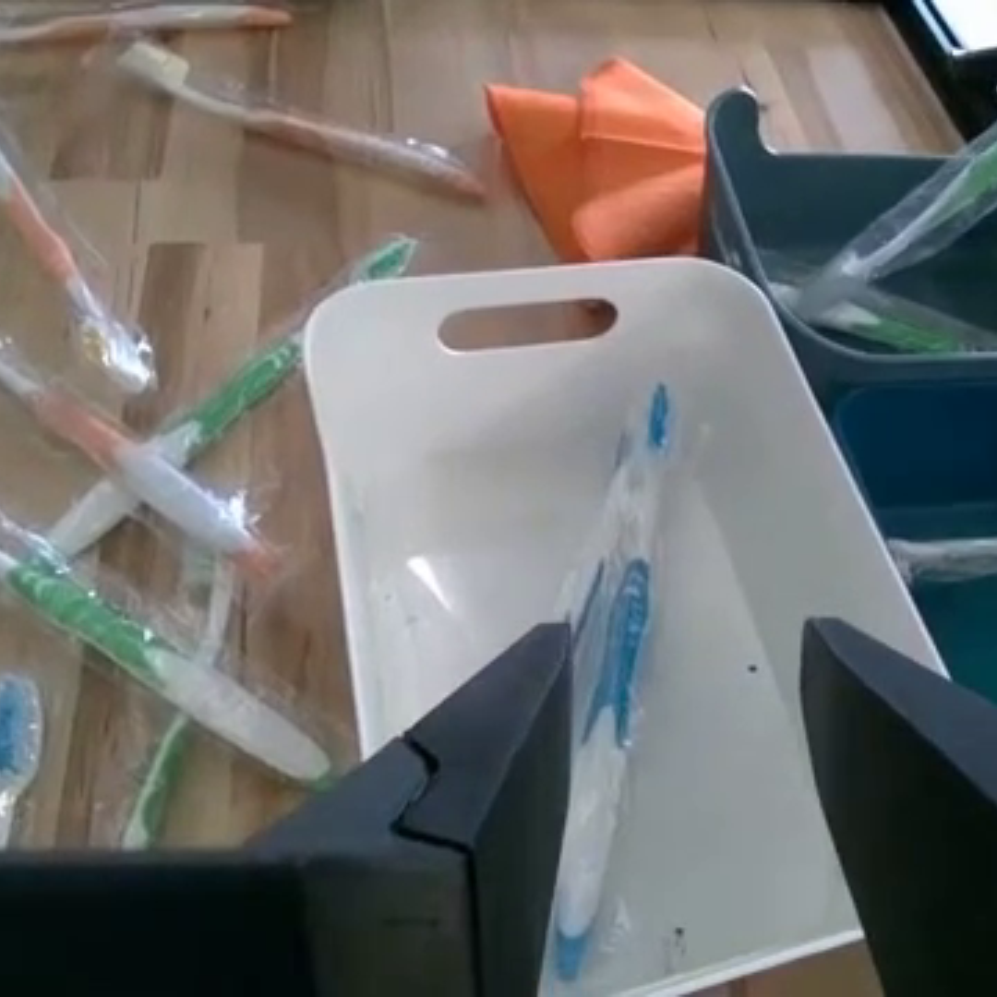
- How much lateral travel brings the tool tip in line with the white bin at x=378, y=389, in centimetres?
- left by 8.5 cm
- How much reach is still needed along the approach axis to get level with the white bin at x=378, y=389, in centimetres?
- 17.7 cm
